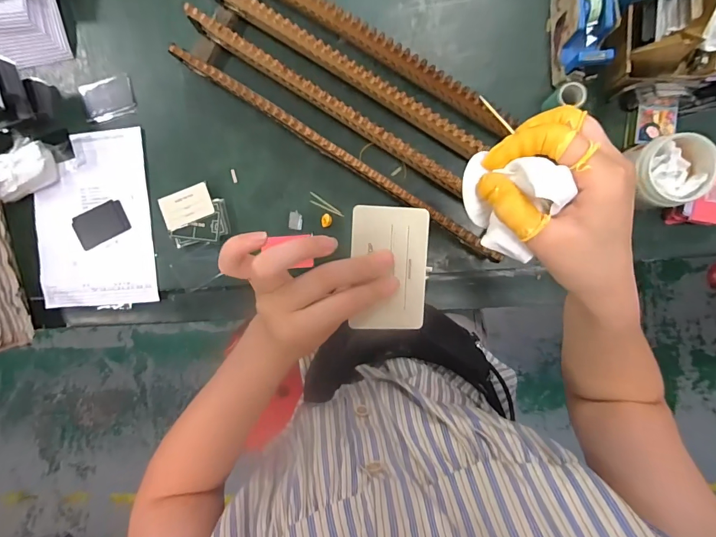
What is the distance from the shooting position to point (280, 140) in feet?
2.056

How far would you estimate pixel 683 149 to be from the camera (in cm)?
53.8

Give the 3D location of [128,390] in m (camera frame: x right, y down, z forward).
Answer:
(-0.866, 0.460, 1.486)

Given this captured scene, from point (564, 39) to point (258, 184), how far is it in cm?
49.4

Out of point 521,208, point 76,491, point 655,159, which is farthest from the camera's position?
point 76,491

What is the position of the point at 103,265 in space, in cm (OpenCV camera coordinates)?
(-43.6, -0.5, 67.3)

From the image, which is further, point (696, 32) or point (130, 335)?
point (130, 335)

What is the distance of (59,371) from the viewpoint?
152.2 cm

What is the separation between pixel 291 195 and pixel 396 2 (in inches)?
13.21

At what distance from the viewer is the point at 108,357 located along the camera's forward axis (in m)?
1.475

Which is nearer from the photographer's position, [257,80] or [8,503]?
[257,80]

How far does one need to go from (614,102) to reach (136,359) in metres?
1.597

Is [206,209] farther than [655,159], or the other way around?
[206,209]

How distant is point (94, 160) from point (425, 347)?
2.041ft

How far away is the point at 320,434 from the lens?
32.3 cm

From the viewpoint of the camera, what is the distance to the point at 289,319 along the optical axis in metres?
0.247

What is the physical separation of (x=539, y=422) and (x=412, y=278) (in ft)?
3.972

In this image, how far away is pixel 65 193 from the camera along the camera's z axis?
0.668m

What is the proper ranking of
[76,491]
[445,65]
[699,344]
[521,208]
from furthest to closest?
[76,491] > [699,344] > [445,65] > [521,208]

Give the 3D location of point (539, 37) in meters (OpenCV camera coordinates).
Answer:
(0.276, -0.352, 0.599)

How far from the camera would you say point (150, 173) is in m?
0.657

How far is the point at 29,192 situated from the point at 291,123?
0.474m

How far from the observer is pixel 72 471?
150.1cm
